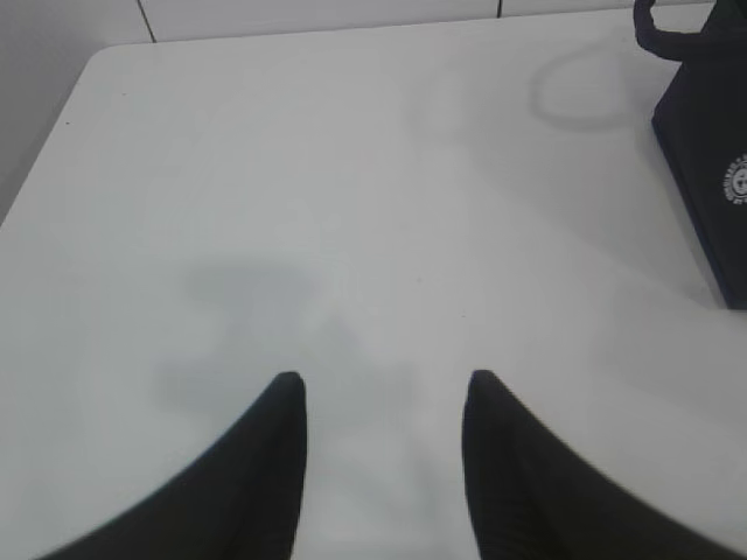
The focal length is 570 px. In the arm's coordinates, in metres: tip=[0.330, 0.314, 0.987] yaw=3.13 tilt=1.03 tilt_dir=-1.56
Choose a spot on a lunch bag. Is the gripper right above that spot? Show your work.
Lunch bag: at (706, 153)
Going straight down, the gripper lands: below the image
Offset right in the image ≈ 0.240 m
Offset up in the image ≈ 0.287 m
Image right, in the arm's axes = (cos(yaw), sin(yaw)) = (cos(3.13), sin(3.13)) = (-1.000, 0.012)
Image up, in the arm's axes = (-sin(yaw), cos(yaw)) = (-0.012, -1.000)
Move = offset right * image right + offset up * image up = 0.240 * (-1.000, 0.012) + 0.287 * (-0.012, -1.000) = (-0.243, -0.284) m
Goal = tip + move = (0.330, 0.314) + (-0.243, -0.284) = (0.087, 0.030) m
Distance to move = sqrt((-0.243)^2 + (-0.284)^2) = 0.374 m
Lined up (within 0.02 m)? 0.374 >= 0.02, so no
